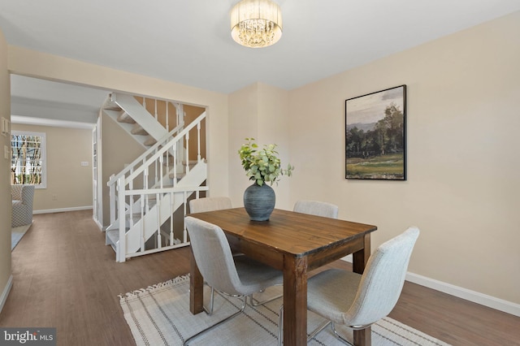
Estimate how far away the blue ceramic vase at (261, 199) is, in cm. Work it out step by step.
Edges: (255, 182), (255, 221)
Real span ≈ 27.4 cm
Span in pixels = 221 - 182 = 39 px
Focal length ≈ 240 px
Distance from the camera = focal length × real span / span in pixels = 240 × 27.4 / 39 = 168.6 cm
